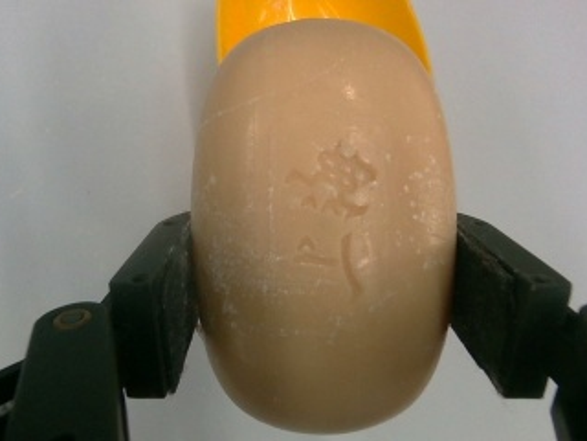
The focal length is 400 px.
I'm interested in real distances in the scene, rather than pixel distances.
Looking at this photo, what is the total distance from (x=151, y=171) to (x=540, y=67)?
213mm

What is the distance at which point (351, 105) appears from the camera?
7.5 cm

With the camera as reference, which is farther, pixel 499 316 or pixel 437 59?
pixel 437 59

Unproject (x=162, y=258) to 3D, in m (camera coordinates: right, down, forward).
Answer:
(-0.024, 0.007, 0.074)

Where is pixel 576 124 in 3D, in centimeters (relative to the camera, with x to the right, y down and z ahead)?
(15.5, -5.3, 21.9)

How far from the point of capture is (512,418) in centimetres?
19.7

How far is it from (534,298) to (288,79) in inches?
2.28

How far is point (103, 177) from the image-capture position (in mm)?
175

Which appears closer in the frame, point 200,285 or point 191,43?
point 200,285

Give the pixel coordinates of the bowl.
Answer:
(261, 11)

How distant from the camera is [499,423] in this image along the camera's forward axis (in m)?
0.196

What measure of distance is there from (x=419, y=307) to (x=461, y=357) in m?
0.137

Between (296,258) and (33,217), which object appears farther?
(33,217)

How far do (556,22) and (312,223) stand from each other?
0.770 ft

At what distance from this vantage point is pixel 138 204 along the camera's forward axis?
17.7cm

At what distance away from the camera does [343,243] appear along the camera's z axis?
75 millimetres

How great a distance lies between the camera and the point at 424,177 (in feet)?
0.261

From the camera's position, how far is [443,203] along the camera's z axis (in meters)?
0.082
